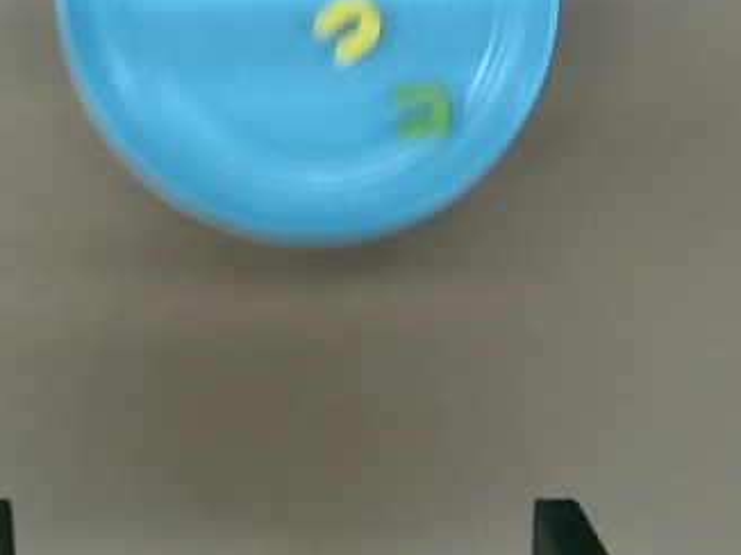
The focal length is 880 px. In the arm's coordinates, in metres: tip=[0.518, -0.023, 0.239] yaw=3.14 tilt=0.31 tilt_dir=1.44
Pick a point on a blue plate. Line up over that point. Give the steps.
Blue plate: pixel (212, 62)
Going straight down, the gripper lands at: (328, 119)
Offset right in the picture ≈ -0.048 m
Offset up in the picture ≈ 0.025 m
Picture right, in the arm's axes = (cos(yaw), sin(yaw)) = (cos(3.14), sin(3.14)) = (-1.000, 0.002)
Picture up, in the arm's axes = (-sin(yaw), cos(yaw)) = (-0.002, -1.000)
Move = offset right × picture right + offset up × picture up = -0.048 × (-1.000, 0.002) + 0.025 × (-0.002, -1.000) = (0.048, -0.025) m
New position = tip + move = (0.518, -0.023) + (0.048, -0.025) = (0.566, -0.048) m
Length of the move = √(0.048² + (-0.025)²) = 0.054 m
Lined up to begin with (within 0.02 m)? 0.054 ≥ 0.02, so no
